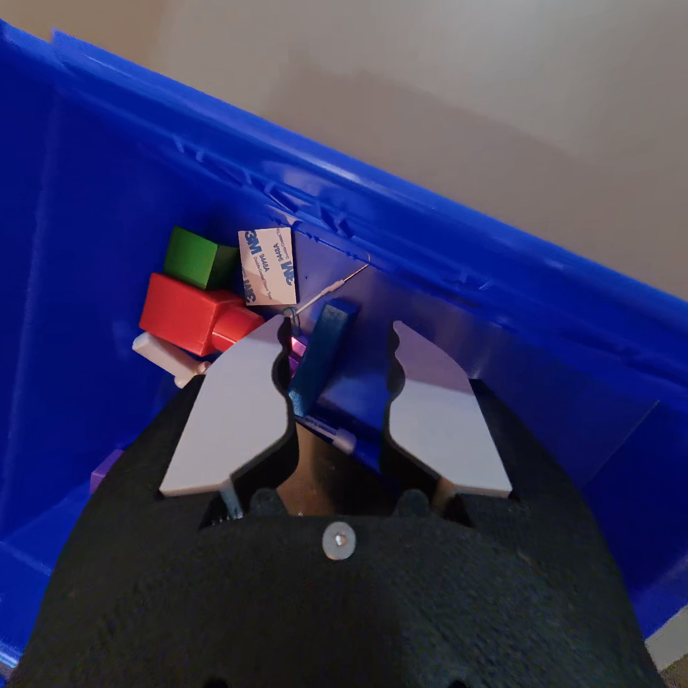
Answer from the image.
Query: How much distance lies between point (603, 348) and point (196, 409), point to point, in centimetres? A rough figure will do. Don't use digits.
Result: thirteen centimetres
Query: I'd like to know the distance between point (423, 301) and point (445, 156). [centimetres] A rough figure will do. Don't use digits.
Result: seven centimetres
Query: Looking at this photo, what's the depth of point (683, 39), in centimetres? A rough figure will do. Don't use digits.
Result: twelve centimetres
